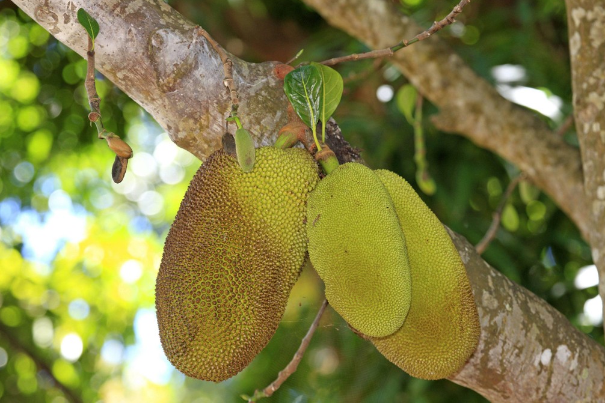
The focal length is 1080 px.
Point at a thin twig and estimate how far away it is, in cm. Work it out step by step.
Position in the image: (96, 120)
Endpoints: (89, 35), (122, 179)
Size in pixels = √((122 − 89)² + (179 − 35)²) = 148 px
True size ≈ 22.2 cm
Depth = focal length × true size / size in pixels = 1080 × 22.2 / 148 = 162.0 cm
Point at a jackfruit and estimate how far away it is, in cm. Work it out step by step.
Position in the image: (233, 259)
Endpoints: (190, 374), (275, 149)
Size in pixels = √((275 − 190)² + (374 − 149)²) = 241 px
True size ≈ 35.7 cm
Depth = focal length × true size / size in pixels = 1080 × 35.7 / 241 = 160.0 cm
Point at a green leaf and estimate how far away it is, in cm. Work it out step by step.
Position in the image: (328, 93)
Endpoints: (323, 140), (329, 67)
Size in pixels = √((329 − 323)² + (140 − 67)²) = 73 px
True size ≈ 11.8 cm
Depth = focal length × true size / size in pixels = 1080 × 11.8 / 73 = 174.6 cm
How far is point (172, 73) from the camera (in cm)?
175.5
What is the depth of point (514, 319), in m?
1.880
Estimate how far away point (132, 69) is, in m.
1.761
